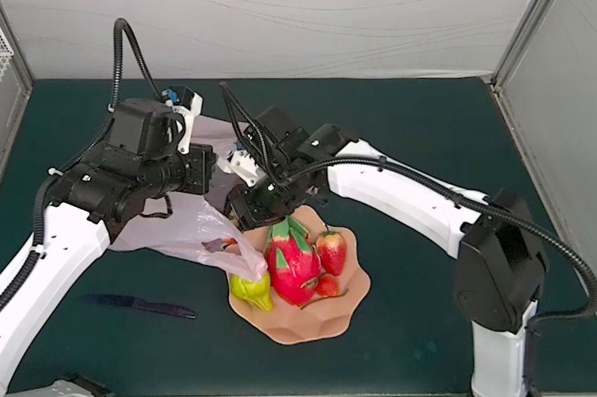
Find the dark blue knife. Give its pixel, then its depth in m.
(154, 308), 0.887 m
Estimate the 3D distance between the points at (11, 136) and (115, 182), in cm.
76.4
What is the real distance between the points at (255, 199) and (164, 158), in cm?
17.7
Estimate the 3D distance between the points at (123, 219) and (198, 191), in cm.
16.1
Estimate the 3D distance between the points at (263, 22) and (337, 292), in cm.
61.6
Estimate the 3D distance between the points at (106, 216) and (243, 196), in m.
0.27
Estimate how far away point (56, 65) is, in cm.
123.1
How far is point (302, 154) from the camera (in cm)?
64.2
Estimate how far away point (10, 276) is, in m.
0.46
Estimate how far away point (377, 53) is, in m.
1.22
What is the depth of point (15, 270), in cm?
46.6
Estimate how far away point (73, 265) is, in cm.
48.6
